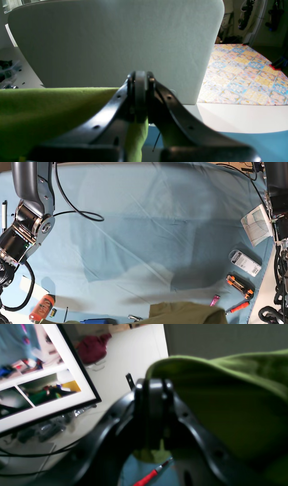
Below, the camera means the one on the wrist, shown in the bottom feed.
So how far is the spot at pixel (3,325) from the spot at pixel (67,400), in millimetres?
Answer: 188
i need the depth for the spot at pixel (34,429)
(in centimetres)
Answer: 64.2
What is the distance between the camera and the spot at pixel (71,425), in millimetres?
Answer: 644
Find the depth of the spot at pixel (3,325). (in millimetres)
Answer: 342
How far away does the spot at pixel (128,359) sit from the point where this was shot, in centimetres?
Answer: 87.8
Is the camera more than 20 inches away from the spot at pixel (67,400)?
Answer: no
